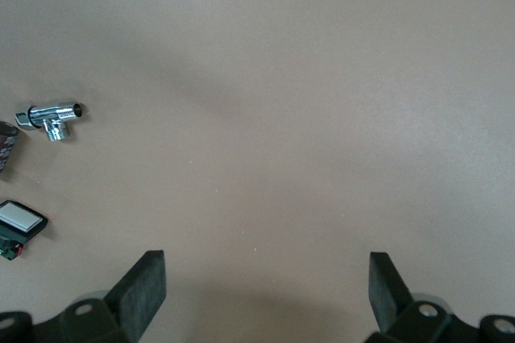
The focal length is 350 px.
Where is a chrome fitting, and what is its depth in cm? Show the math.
Position in the image: (50, 118)
Edges: (48, 106), (51, 140)
Size in pixels = √((51 - 48)² + (140 - 106)²) = 34 px
Physical size ≈ 3.5 cm
Depth = focal length × physical size / size in pixels = 350 × 3.5 / 34 = 36.0 cm
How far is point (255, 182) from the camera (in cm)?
38.8
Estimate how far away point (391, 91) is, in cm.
36.6
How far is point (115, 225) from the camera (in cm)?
39.8
